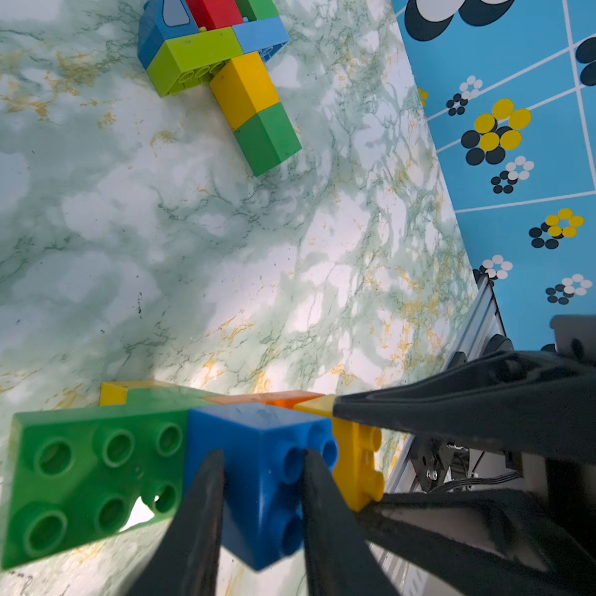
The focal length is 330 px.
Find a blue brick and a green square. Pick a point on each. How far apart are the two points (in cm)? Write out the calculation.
Blue brick: pixel (261, 435), depth ≈ 8.6 cm
Green square: pixel (267, 139), depth ≈ 25.5 cm
Offset in the image plane ≈ 13.8 cm
Depth offset = 25.5 − 8.6 = 16.9 cm
Distance = √(offset in the image plane² + depth offset²) = √(13.8² + 16.9²) = 21.8 cm
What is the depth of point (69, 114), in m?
0.19
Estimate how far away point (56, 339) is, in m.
0.18
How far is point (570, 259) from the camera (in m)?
0.55
